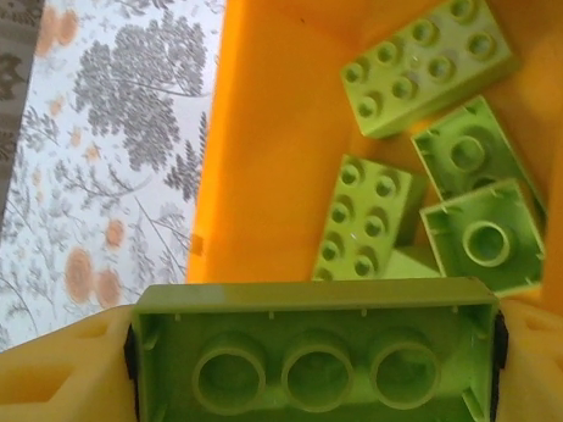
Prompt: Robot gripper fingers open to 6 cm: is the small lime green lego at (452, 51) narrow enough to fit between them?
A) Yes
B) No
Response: A

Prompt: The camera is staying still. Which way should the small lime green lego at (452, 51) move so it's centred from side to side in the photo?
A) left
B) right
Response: A

